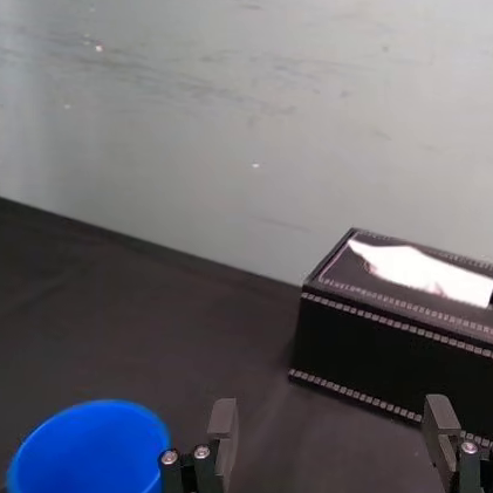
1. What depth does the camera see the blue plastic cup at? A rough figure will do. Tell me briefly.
Close to 23 cm.
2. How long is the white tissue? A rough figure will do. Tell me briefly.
around 11 cm
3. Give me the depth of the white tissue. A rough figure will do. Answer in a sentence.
The depth is 37 cm.
